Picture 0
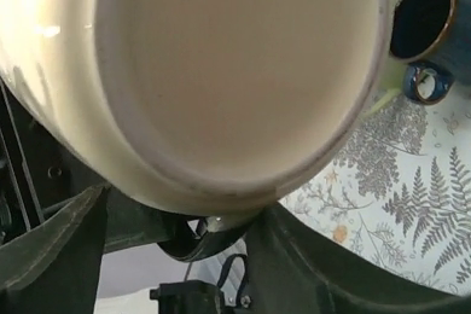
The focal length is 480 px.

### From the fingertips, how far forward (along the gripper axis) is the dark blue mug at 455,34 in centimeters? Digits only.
17.4

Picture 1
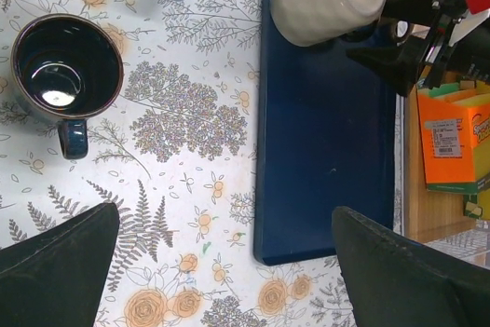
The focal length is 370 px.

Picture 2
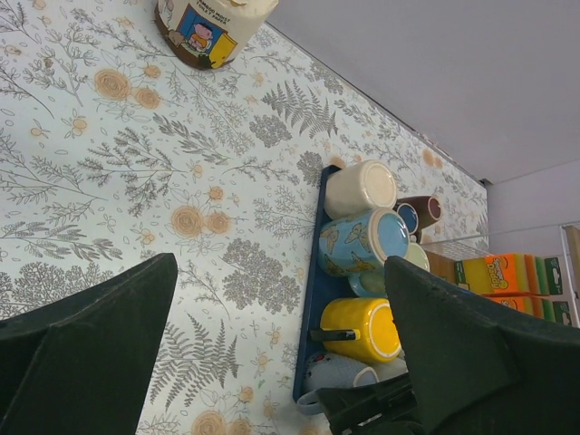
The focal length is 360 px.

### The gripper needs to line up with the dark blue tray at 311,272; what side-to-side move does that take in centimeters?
right 4.1

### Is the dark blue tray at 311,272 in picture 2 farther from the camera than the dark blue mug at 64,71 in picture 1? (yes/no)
yes

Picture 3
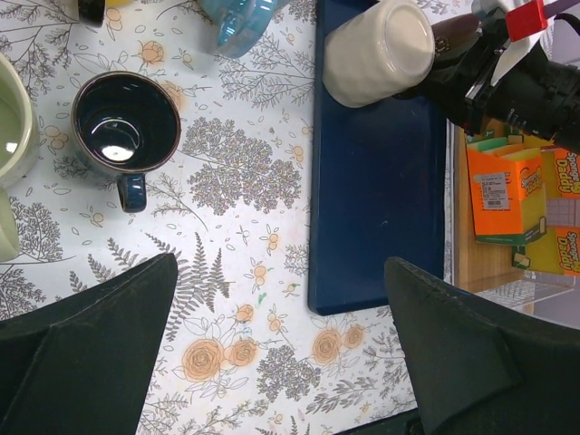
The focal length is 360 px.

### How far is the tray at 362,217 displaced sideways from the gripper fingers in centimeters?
right 9.6

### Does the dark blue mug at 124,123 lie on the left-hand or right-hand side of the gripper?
left

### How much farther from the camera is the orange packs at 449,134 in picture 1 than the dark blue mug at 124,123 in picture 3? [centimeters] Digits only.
19.5

